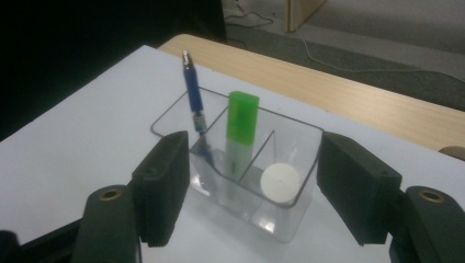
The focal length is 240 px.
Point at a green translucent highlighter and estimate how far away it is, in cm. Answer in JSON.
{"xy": [242, 107], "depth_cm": 18.3}
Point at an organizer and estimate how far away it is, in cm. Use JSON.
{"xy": [287, 138], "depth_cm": 19.1}
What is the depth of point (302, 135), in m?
0.180
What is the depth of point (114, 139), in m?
0.338
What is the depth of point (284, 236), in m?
0.203
